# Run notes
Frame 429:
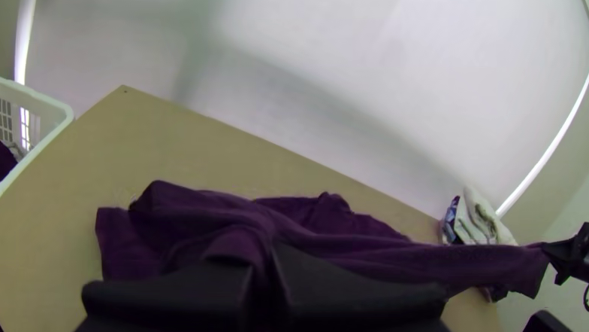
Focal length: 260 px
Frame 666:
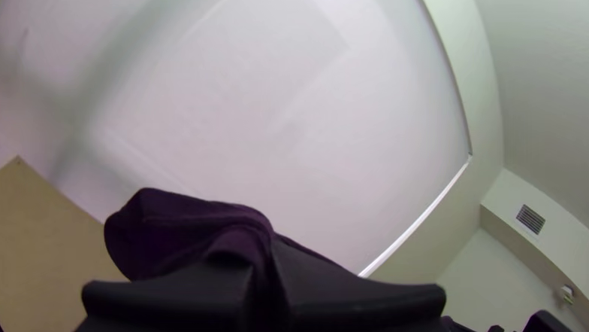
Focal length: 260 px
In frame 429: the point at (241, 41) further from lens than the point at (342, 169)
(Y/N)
N
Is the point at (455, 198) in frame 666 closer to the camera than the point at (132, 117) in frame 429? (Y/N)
N
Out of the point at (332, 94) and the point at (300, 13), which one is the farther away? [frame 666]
the point at (332, 94)
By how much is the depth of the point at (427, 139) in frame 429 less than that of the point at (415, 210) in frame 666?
19 inches
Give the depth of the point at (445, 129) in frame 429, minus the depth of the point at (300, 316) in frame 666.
24 inches
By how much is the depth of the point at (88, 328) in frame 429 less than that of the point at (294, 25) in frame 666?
24 inches
